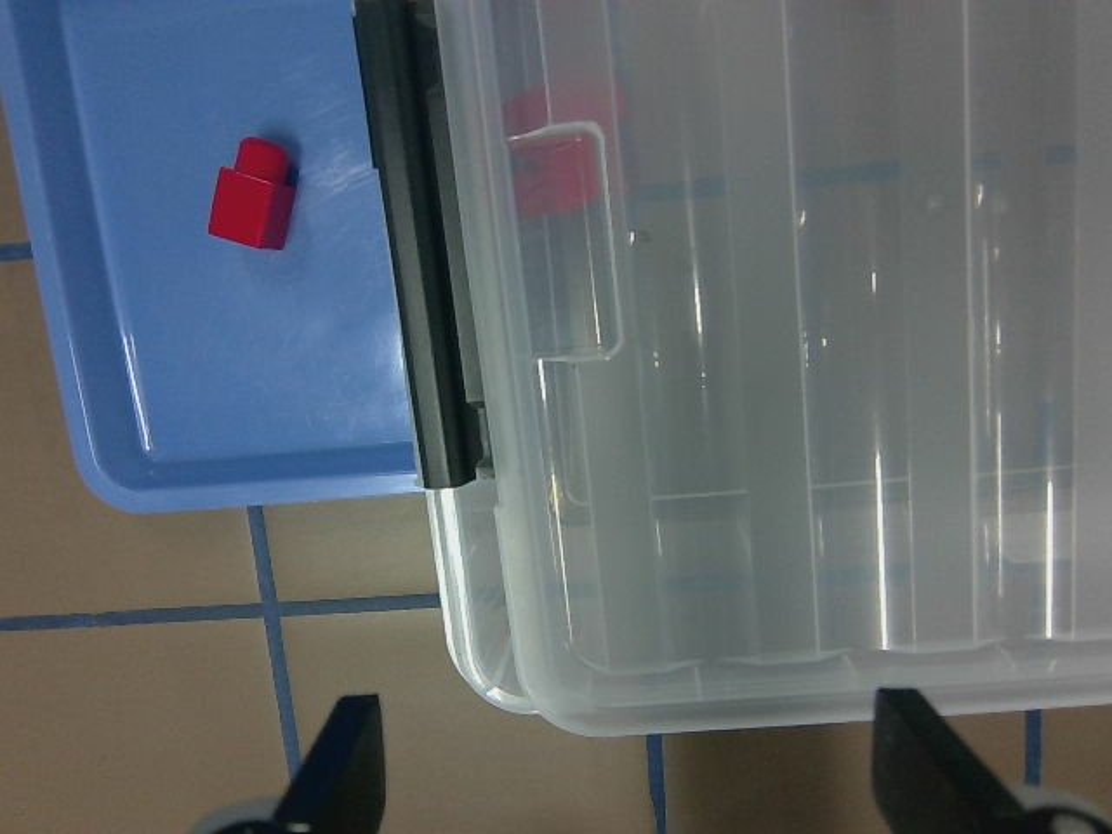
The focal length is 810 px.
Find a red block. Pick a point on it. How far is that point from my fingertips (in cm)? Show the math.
Where the fingertips would meet: pixel (623, 709), depth: about 16.0 cm
Red block: pixel (252, 200), depth: about 43.7 cm
Forward = object depth - fingertip depth = 43.7 - 16.0 = 27.7 cm
Right of the fingertips: about -17.9 cm
Down from the fingertips: about -17.7 cm
Straight-line distance = sqrt(forward^2 + right^2 + down^2) = sqrt(27.7^2 + (-17.9)^2 + (-17.7)^2) = 37.4 cm
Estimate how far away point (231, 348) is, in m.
0.484
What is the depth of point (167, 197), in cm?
46.8
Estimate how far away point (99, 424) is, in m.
0.476
